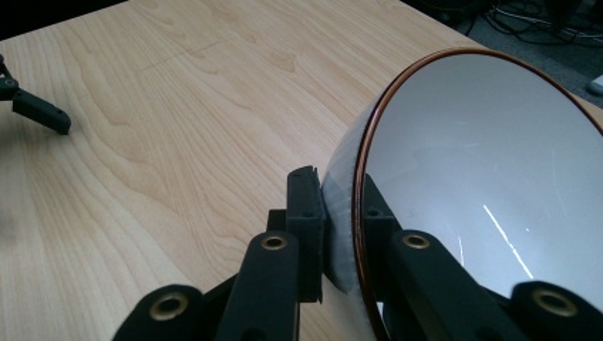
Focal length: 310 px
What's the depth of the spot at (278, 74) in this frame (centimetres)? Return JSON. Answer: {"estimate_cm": 30.9}
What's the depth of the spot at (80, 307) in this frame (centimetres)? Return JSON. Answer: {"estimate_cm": 18.8}
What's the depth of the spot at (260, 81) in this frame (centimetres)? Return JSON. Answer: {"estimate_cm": 30.3}
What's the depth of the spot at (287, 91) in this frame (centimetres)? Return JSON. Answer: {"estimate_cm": 29.4}
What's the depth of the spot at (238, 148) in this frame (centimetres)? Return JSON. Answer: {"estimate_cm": 25.6}
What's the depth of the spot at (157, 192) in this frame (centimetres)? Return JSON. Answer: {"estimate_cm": 23.4}
